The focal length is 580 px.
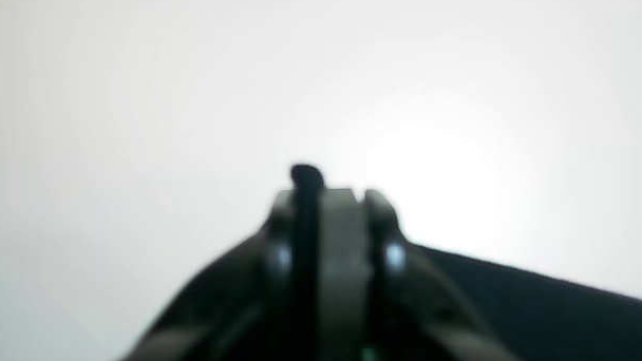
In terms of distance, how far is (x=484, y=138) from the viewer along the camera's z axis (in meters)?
0.215

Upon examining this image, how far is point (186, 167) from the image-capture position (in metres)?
0.217

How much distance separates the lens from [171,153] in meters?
0.220

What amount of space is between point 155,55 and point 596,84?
0.171 metres

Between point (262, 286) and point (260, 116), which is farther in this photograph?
point (260, 116)

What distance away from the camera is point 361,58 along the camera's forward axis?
9.21 inches

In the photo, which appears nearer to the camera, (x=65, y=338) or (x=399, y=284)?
(x=399, y=284)

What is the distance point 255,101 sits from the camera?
0.228 metres

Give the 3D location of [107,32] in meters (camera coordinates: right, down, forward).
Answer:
(-0.088, -0.060, 0.247)

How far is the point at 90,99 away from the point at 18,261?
0.069 meters

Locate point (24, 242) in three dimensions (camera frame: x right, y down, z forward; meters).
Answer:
(-0.108, 0.023, 0.207)

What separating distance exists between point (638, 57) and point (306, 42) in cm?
12.7

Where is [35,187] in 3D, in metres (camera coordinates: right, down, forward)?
(-0.108, 0.003, 0.217)

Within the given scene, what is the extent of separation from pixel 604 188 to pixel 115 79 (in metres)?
0.189

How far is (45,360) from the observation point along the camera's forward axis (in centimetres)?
18.8

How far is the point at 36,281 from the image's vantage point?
0.201 m

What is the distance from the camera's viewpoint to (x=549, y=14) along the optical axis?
238 mm

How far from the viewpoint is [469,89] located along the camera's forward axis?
0.224m

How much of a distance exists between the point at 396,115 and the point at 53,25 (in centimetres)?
14.9

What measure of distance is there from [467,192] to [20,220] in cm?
16.4
